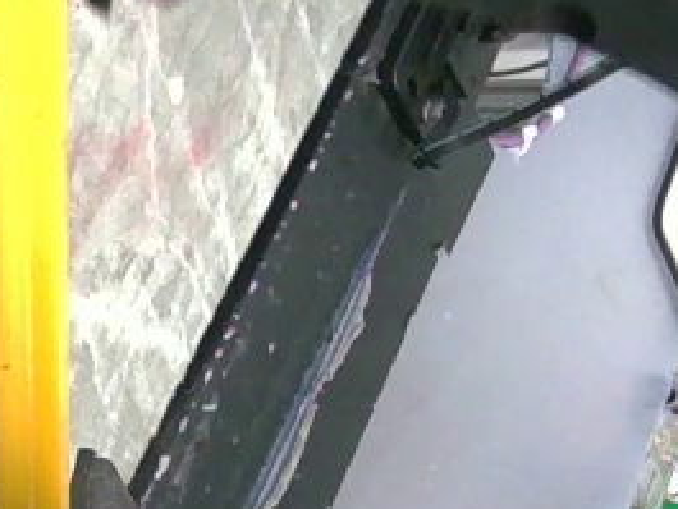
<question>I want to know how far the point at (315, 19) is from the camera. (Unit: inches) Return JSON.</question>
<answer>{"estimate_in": 18.6}</answer>
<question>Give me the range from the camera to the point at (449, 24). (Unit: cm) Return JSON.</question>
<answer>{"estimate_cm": 54.4}</answer>
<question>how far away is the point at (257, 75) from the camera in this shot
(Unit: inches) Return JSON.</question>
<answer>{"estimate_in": 17.4}</answer>
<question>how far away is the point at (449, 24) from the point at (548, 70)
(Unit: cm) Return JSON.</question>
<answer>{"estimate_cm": 10.7}</answer>
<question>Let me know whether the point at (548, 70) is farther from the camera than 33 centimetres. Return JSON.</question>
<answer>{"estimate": true}</answer>
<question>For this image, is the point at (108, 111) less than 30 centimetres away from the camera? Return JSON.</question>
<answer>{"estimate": false}</answer>
